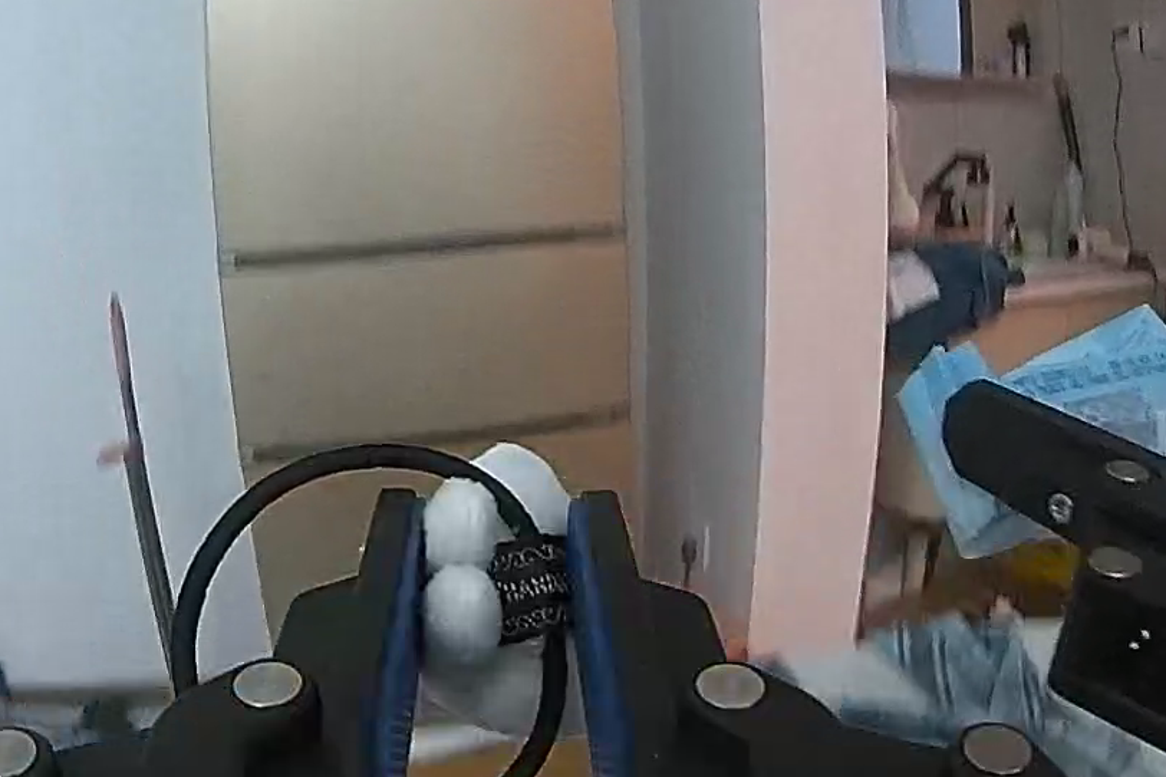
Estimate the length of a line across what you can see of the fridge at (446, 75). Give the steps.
Real span ≈ 51.1 cm
Edges: (209, 88), (617, 66)
Span in the image = sqrt((617 - 209)^2 + (88 - 66)^2) = 409 px
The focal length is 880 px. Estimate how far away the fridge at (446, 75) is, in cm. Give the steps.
Distance from the camera = focal length * real span / span in the image = 880 * 51.1 / 409 = 109.9 cm
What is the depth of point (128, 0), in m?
1.411
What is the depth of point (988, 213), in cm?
175.6
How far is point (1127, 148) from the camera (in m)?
1.709
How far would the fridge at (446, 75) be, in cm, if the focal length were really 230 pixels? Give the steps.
Distance from the camera = focal length * real span / span in the image = 230 * 51.1 / 409 = 28.7 cm
